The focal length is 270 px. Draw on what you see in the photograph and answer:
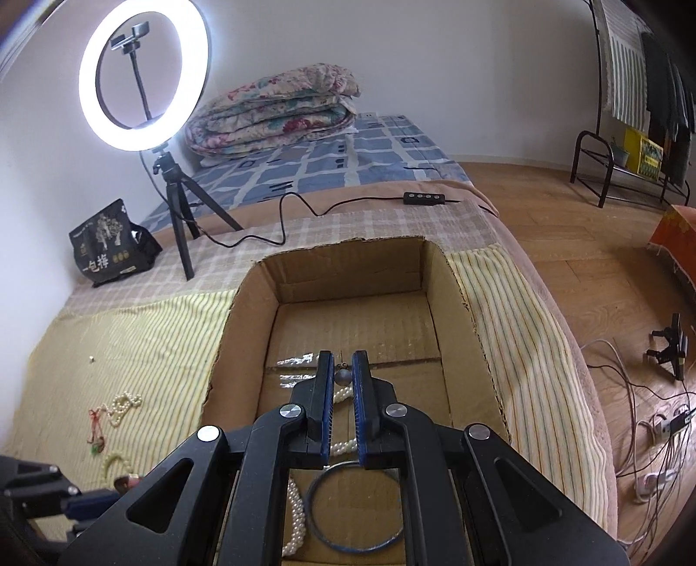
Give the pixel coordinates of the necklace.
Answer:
(298, 518)

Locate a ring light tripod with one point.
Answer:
(178, 204)

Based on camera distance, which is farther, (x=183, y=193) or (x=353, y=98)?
(x=353, y=98)

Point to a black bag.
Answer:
[108, 248]

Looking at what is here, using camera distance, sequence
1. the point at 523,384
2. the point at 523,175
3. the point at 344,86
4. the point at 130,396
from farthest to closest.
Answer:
1. the point at 523,175
2. the point at 344,86
3. the point at 130,396
4. the point at 523,384

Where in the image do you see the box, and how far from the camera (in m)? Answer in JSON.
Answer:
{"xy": [452, 287], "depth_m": 0.185}

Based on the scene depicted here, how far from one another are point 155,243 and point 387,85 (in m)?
1.354

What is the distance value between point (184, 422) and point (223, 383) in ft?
0.290

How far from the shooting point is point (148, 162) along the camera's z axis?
72.8 cm

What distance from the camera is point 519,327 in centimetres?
20.9

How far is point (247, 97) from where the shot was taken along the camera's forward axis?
77.9cm

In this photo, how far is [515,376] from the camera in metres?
0.179

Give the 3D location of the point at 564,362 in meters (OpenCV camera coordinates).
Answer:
(0.198, 0.065, 0.172)

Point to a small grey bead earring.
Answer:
(343,376)

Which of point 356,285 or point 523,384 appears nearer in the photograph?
point 523,384

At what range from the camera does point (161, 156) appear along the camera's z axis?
0.979ft

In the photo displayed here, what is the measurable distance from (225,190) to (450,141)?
51.16 inches

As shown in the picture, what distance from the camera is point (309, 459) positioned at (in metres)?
0.066

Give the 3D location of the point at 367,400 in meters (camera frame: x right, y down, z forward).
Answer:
(0.009, 0.037, 0.085)

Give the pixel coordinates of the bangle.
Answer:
[348, 544]

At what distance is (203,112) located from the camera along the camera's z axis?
0.799 m

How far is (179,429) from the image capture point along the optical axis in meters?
0.191

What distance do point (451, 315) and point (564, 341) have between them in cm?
12.9
